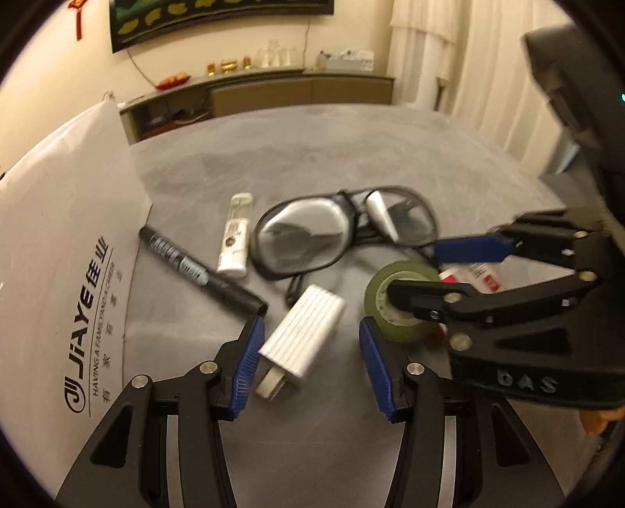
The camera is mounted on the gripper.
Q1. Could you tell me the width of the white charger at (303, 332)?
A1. about 0.9 in

